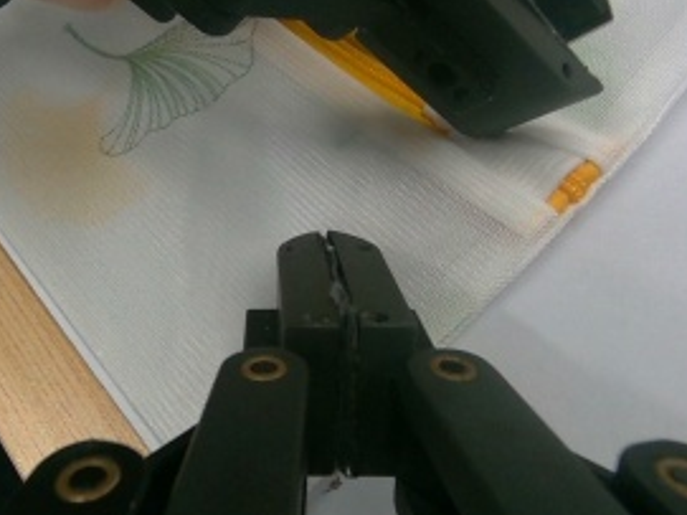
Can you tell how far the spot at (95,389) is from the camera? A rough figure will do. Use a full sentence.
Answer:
The spot at (95,389) appears at a camera distance of 13 cm.
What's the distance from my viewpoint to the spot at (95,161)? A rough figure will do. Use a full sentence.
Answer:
The spot at (95,161) appears at a camera distance of 14 cm.
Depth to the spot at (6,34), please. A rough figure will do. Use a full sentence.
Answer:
Measured from the camera, the spot at (6,34) is 16 cm away.
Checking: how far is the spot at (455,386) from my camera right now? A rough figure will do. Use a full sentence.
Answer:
The z-distance from the camera to the spot at (455,386) is 7 cm.
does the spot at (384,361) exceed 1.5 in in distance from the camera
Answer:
Yes
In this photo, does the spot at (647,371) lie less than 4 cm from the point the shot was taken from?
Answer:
No
